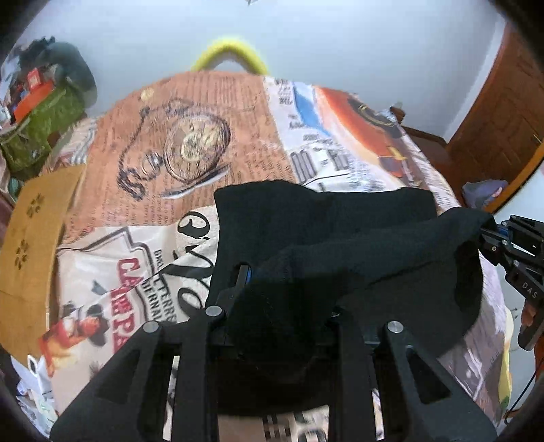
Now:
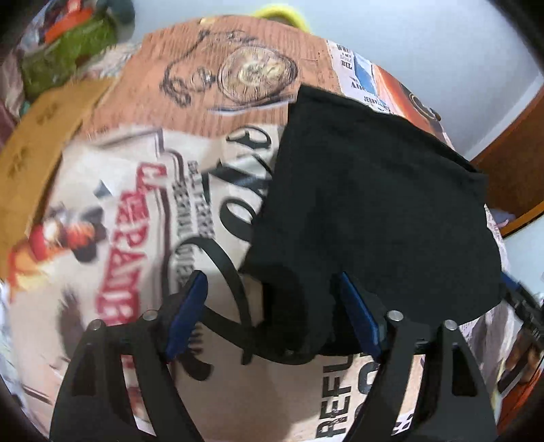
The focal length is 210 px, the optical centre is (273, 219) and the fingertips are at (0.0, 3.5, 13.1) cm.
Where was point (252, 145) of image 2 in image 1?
[195, 234]
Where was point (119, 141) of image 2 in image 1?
[98, 242]
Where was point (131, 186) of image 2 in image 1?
[117, 281]
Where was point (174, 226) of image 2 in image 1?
[150, 316]
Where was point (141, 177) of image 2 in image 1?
[122, 272]
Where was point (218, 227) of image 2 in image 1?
[178, 313]
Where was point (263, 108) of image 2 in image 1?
[205, 185]
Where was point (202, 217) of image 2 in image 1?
[166, 306]
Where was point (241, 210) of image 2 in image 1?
[192, 298]
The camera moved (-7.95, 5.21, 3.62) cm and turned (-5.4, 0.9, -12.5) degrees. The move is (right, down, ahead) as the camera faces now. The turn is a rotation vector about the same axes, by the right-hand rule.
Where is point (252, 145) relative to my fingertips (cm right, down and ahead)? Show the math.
Match in image 1: (195, 234)
Lens distortion: too large to triangulate
Estimated depth ≈ 21.3 cm
Right of the camera ≈ -2.3 cm
Down from the camera ≈ -7.8 cm
From the fingertips = (right, down, depth) - fingertips = (-2.3, -7.8, 21.3) - (0.0, 3.5, 13.1) = (-2.3, -11.3, 8.2) cm
Between the fingers? no
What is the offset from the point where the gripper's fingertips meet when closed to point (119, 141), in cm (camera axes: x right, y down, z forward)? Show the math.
Match in image 1: (98, 242)
Lens distortion: too large to triangulate
Estimated depth ≈ 19.4 cm
Right of the camera ≈ -19.1 cm
Down from the camera ≈ -9.6 cm
From the fingertips = (right, down, depth) - fingertips = (-19.1, -9.6, 19.4) - (0.0, 3.5, 13.1) = (-19.1, -13.1, 6.3) cm
Between the fingers? no
